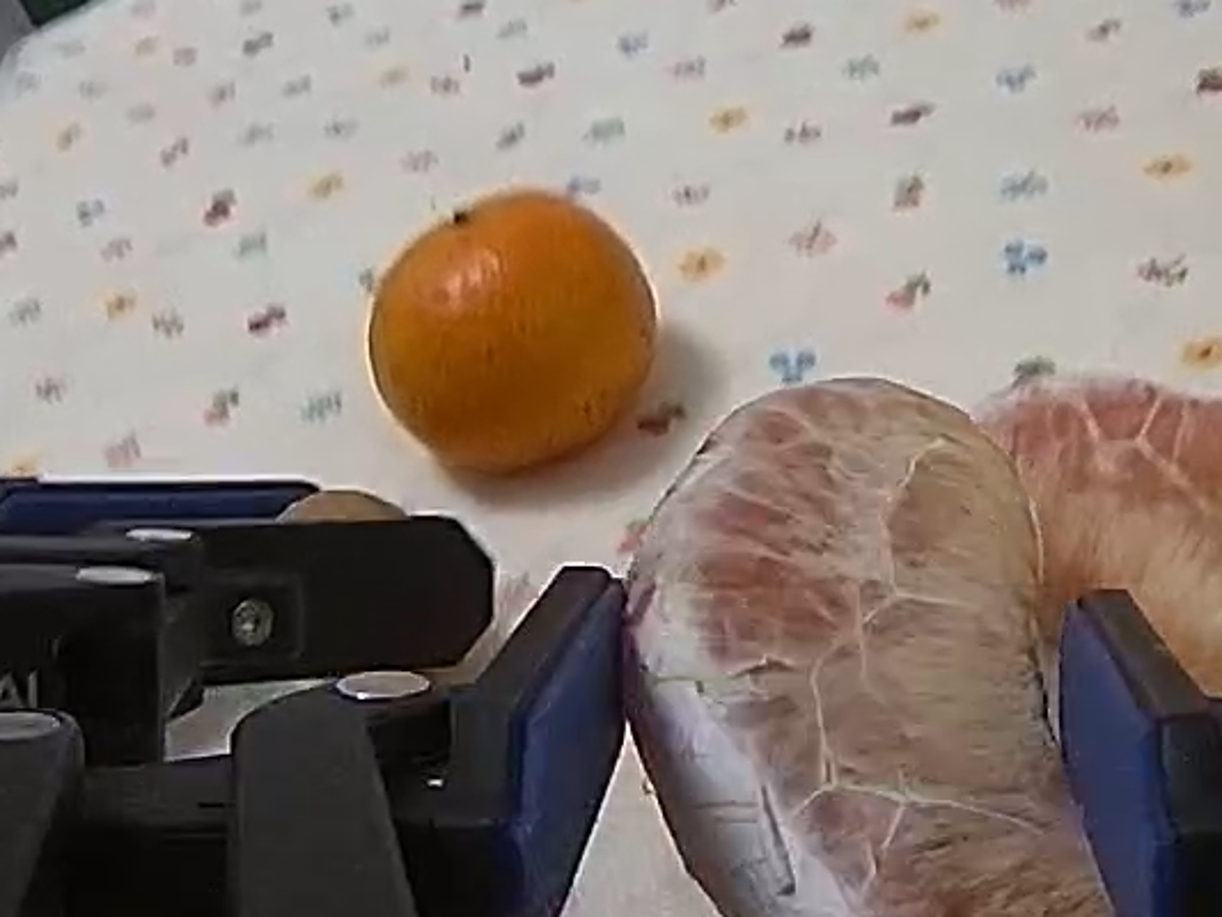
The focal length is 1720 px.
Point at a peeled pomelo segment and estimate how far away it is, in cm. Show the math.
Pixel: (835, 599)
Edges: (682, 854), (1043, 708)
Apparent size = sqrt((1043 - 682)**2 + (854 - 708)**2) = 389 px
Actual size ~ 2.9 cm
Depth = focal length * actual size / apparent size = 1720 * 2.9 / 389 = 12.8 cm
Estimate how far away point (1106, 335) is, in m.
0.258
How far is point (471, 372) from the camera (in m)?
0.240
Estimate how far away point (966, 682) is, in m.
0.127
